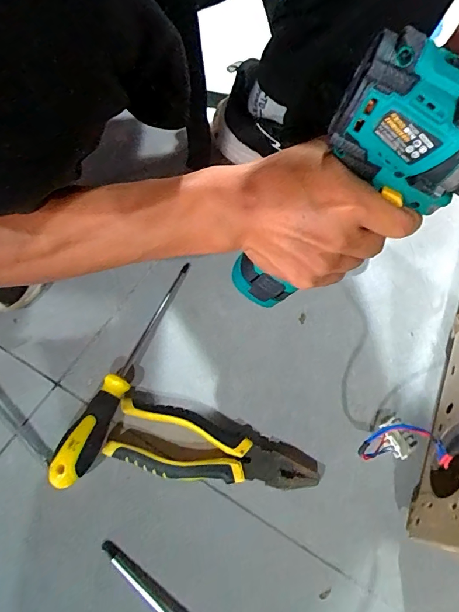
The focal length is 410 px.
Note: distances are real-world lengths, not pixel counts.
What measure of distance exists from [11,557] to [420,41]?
441 mm

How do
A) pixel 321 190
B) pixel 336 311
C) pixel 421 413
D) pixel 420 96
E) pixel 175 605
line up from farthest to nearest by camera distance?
1. pixel 336 311
2. pixel 421 413
3. pixel 175 605
4. pixel 321 190
5. pixel 420 96

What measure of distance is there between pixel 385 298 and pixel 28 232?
38.0 cm

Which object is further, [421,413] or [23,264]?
[421,413]

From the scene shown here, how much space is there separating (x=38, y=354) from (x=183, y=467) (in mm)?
187

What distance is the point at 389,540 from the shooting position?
0.362m

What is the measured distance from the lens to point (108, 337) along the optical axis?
16.66 inches

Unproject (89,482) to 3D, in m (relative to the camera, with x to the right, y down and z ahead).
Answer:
(-0.122, 0.152, 0.354)

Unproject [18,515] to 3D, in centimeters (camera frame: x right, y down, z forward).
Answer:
(-17.5, 17.5, 34.0)

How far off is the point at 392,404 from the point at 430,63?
1.040 ft

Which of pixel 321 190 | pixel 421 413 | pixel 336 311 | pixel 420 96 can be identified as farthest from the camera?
pixel 336 311

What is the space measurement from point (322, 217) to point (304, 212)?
1.1 cm

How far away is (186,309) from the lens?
44.7 centimetres

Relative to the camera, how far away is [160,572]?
34.3 centimetres

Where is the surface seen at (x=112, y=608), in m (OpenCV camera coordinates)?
(-0.097, 0.251, 0.339)

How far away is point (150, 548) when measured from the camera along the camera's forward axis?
0.350m

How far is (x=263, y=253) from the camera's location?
0.893 feet

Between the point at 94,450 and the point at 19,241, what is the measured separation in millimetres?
206

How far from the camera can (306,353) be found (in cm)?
43.6

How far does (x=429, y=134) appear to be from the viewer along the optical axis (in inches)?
7.98

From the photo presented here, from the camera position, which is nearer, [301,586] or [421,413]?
[301,586]

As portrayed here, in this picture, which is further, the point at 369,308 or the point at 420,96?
the point at 369,308

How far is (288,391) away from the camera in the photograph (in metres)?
0.413
